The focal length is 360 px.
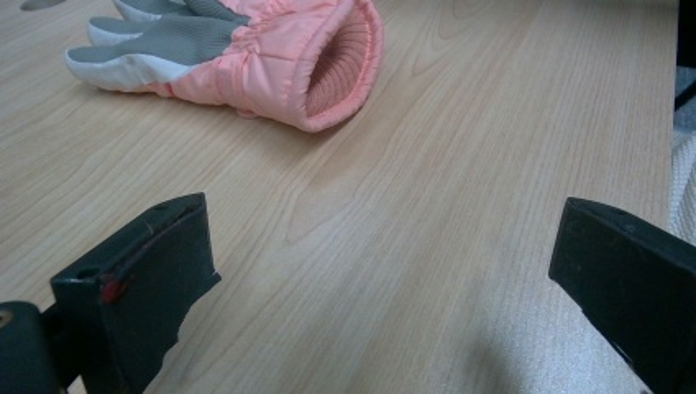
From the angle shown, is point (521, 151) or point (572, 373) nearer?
point (572, 373)

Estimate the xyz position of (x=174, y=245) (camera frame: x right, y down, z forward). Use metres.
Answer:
(-0.037, 0.010, 0.077)

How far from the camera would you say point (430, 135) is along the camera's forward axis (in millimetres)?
178

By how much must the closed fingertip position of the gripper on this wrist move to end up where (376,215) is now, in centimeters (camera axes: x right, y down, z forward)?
(0.2, 0.0, 3.7)

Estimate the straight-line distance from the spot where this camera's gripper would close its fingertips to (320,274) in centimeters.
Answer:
3.7

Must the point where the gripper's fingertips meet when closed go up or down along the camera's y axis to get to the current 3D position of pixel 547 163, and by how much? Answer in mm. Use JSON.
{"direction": "up", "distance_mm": 23}

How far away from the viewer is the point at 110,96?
23.0 cm

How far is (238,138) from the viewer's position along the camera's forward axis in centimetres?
19.1

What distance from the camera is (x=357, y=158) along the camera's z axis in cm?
17.3

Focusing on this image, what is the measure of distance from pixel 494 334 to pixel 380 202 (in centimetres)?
6.7

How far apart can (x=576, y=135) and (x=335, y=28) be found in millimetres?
125

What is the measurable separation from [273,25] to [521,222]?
0.479 feet

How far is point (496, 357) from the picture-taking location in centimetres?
11.1

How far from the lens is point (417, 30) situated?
247 millimetres

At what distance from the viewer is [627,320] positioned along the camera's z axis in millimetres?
71

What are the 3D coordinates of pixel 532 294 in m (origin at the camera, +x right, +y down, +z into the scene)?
(0.064, 0.034, 0.123)

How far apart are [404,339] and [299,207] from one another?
7.0cm

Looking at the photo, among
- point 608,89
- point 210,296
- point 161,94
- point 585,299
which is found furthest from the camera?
point 161,94

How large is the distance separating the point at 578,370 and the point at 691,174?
134mm

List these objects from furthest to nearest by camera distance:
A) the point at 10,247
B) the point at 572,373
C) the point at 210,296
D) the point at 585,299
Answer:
the point at 10,247, the point at 210,296, the point at 572,373, the point at 585,299

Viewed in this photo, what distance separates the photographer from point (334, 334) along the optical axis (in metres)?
0.121

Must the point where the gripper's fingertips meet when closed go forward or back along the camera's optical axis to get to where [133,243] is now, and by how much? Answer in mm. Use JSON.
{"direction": "back", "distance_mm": 47}

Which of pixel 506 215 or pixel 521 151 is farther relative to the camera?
pixel 521 151

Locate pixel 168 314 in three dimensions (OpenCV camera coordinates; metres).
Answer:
(-0.038, 0.025, 0.075)

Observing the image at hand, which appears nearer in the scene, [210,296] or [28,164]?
[210,296]

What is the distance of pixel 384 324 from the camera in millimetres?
121

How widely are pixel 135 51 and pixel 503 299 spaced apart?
0.750 feet
